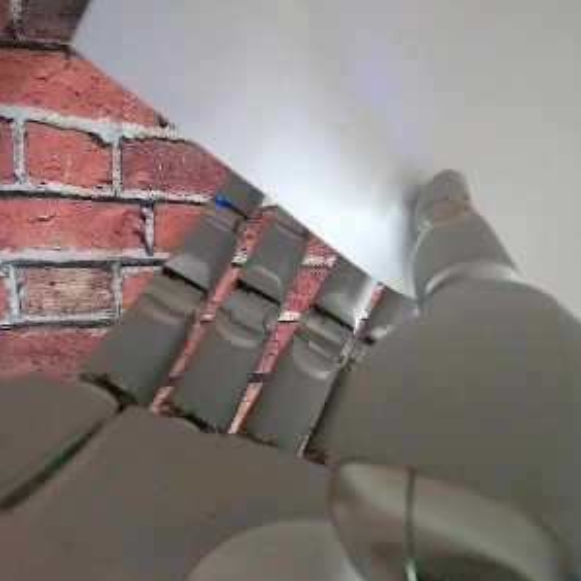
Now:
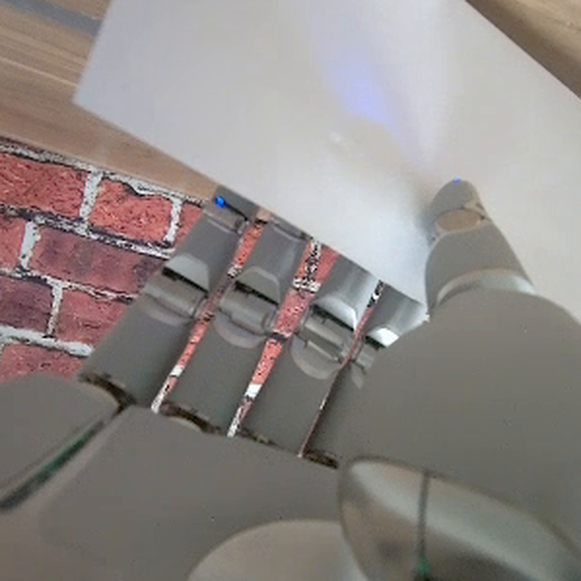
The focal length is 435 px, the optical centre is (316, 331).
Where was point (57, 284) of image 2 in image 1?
out of view
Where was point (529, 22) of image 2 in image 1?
out of view
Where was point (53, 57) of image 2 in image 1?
out of view
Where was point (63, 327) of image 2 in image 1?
out of view
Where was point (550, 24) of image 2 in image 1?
out of view
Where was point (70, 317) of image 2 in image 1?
out of view
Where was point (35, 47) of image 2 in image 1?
out of view
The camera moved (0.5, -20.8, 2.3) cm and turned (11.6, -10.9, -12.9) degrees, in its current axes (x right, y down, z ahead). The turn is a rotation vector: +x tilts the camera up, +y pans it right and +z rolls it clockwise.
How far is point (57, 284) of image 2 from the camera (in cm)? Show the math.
In image 1: out of view, so can't triangulate
Estimated depth: about 52.1 cm
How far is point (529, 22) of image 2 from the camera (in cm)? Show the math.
In image 1: out of view, so can't triangulate
Estimated depth: about 21.1 cm
